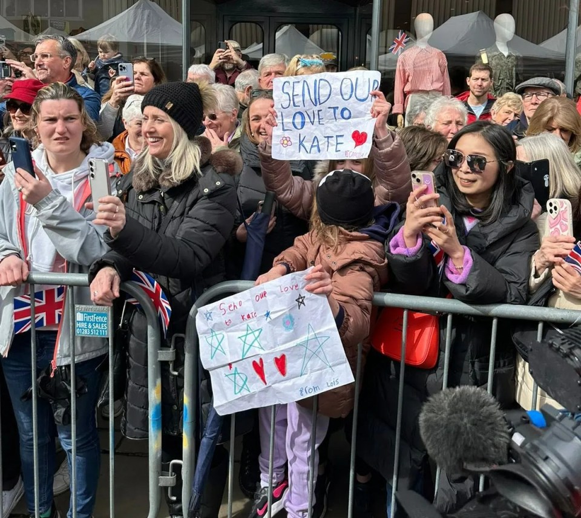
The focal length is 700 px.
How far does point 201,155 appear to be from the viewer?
10.6 feet

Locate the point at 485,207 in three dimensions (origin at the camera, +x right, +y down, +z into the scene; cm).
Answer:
(84, -22, 300)

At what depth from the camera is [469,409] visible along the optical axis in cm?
167

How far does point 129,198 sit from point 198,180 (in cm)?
35

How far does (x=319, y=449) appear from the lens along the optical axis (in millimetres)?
3492

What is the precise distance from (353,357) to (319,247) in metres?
0.51

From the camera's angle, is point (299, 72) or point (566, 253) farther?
point (299, 72)

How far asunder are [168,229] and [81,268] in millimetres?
470

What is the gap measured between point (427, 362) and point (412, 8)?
6.78 m

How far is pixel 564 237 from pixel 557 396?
1149mm

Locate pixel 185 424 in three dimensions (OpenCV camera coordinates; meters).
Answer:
(-0.47, 0.74, 3.14)

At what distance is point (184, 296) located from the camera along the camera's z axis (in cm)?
313

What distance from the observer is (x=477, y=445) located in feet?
5.36

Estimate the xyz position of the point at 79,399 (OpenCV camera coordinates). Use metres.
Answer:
(-0.98, 0.65, 3.26)

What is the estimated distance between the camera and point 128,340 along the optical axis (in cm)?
321

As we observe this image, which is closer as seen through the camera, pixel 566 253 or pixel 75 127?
pixel 566 253

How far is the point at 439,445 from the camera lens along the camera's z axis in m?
1.67

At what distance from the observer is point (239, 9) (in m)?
10.1

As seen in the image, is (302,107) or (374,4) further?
(374,4)

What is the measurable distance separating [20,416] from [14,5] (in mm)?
7520

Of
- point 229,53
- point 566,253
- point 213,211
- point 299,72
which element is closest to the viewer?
point 566,253

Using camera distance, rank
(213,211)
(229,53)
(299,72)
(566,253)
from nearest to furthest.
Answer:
(566,253)
(213,211)
(299,72)
(229,53)

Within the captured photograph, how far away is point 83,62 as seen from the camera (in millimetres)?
7496
